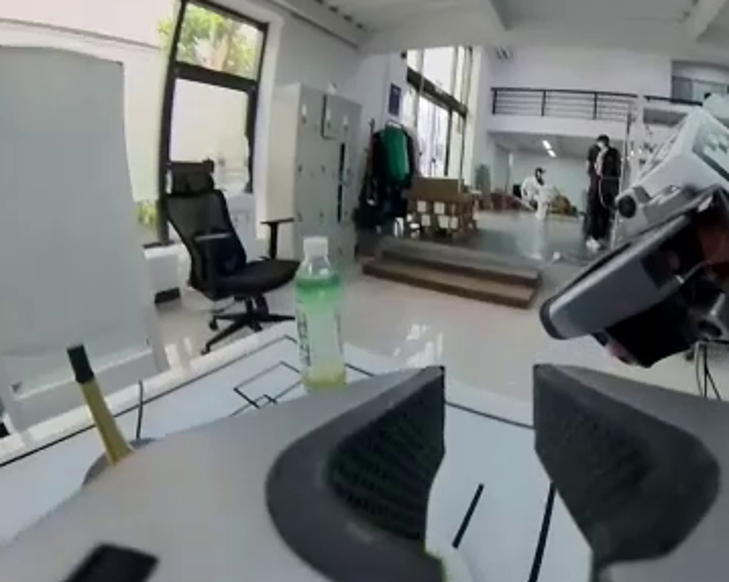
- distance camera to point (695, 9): 77.4 cm
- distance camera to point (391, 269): 339.4 cm
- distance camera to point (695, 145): 9.2 cm
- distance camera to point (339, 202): 335.3 cm
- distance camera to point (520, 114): 447.5 cm
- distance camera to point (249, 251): 271.2 cm
